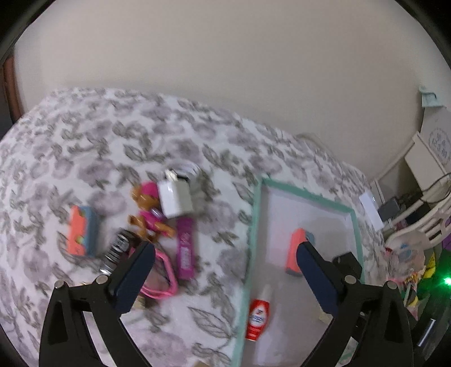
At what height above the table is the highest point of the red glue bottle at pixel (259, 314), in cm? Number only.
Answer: 2.4
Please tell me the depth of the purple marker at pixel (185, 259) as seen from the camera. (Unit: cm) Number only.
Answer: 19.6
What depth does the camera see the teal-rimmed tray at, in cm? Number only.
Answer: 28.0
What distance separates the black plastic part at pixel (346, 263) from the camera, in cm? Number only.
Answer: 20.7
